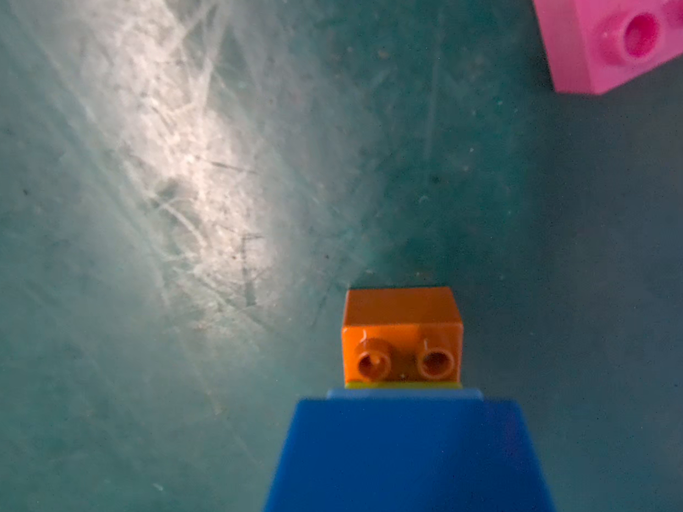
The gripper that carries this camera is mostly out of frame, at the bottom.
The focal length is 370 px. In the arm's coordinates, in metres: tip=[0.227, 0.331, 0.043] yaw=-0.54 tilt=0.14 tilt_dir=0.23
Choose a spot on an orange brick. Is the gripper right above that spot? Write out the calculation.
Orange brick: pixel (403, 336)
Spot straight below the gripper: (398, 389)
Error right in the picture ≈ -0.002 m
Error up in the picture ≈ 0.034 m
Picture right, in the arm's axes = (cos(yaw), sin(yaw)) = (cos(-0.54), sin(-0.54)) = (0.858, -0.514)
Picture up, in the arm's axes = (-sin(yaw), cos(yaw)) = (0.514, 0.858)
Move = error right × picture right + error up × picture up = -0.002 × (0.858, -0.514) + 0.034 × (0.514, 0.858) = (0.016, 0.030) m
Goal = tip + move = (0.227, 0.331) + (0.016, 0.030) = (0.243, 0.361) m
Distance to move = √(0.016² + 0.030²) = 0.034 m
Lined up (within 0.02 m)? 0.034 ≥ 0.02, so no
